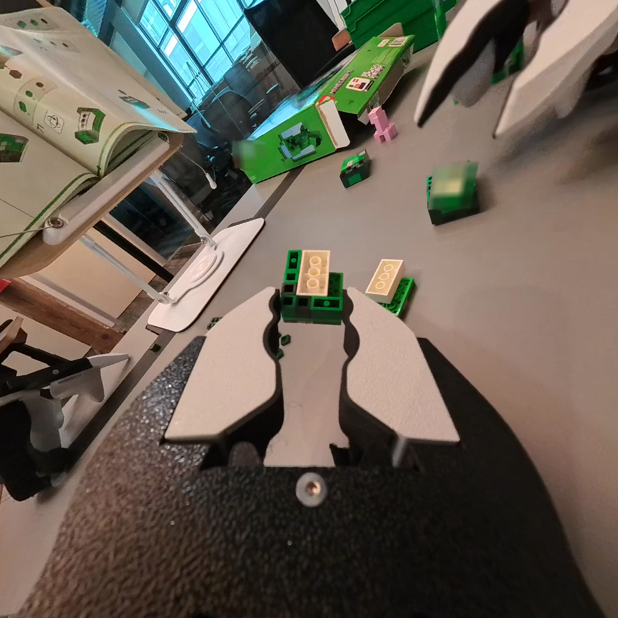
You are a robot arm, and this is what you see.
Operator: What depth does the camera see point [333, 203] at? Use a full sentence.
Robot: Point [333, 203] is at a depth of 0.33 meters.
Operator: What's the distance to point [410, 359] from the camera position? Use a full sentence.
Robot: Point [410, 359] has a depth from the camera of 0.08 meters.
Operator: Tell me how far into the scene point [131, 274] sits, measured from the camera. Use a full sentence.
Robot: From where the picture was taken, point [131, 274] is about 0.36 meters away.
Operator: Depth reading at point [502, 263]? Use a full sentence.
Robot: The distance from the camera to point [502, 263] comes out to 0.16 meters.
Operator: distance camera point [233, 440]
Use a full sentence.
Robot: Point [233, 440] is at a depth of 0.06 meters.
